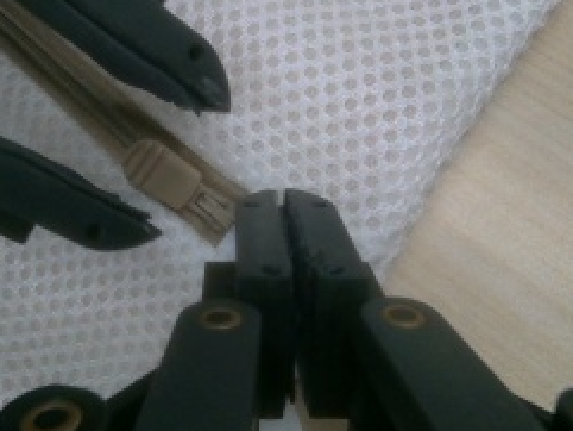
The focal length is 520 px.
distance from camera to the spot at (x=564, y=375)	11.0 centimeters.
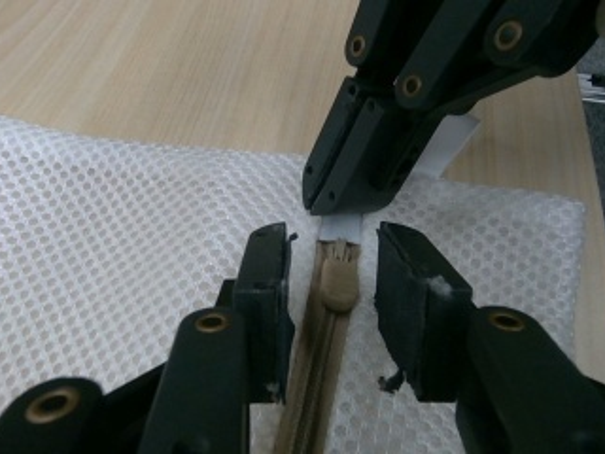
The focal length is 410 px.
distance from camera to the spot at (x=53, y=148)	14.8 centimeters.
